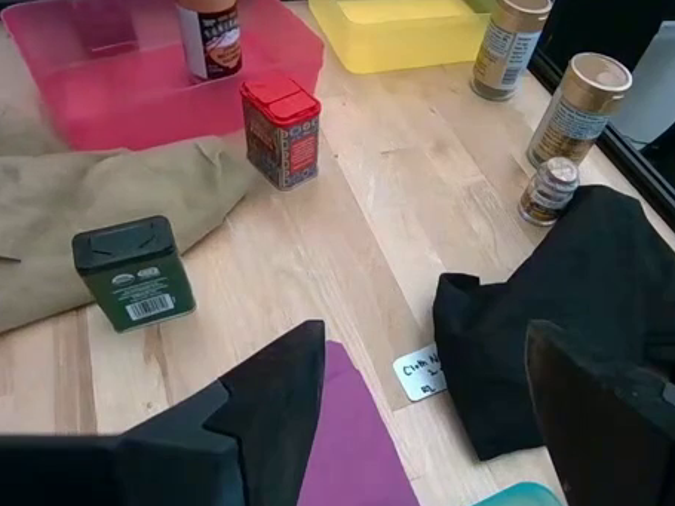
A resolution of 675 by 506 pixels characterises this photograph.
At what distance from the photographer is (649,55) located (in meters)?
2.40

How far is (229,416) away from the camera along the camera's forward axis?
0.210 feet

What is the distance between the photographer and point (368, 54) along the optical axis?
1.815 feet

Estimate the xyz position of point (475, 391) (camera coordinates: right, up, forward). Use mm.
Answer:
(94, -94, 319)

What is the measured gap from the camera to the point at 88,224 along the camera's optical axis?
0.39 meters

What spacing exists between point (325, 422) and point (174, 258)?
14.2 centimetres

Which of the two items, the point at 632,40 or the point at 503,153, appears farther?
the point at 632,40

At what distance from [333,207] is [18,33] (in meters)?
0.33

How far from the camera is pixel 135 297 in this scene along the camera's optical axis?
0.34m

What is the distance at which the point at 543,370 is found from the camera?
0.09m

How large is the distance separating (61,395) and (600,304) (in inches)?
15.49

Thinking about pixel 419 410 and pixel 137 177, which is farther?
pixel 137 177

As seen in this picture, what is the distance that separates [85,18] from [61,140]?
0.17 meters

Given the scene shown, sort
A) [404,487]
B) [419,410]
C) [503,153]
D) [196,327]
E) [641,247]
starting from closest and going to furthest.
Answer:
[404,487] → [419,410] → [196,327] → [641,247] → [503,153]

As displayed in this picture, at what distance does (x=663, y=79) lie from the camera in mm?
2272

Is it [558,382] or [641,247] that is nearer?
[558,382]

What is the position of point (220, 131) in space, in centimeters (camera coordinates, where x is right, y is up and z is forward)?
(-11.3, 11.9, 48.4)

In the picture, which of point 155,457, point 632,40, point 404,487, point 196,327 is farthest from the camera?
point 632,40

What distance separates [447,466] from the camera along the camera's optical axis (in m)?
0.32

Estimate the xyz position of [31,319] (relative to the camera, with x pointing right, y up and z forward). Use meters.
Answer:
(-0.218, -0.048, 0.363)

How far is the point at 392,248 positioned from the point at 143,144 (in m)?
0.24

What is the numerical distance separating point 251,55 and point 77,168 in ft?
0.79

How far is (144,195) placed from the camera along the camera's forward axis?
1.340 ft
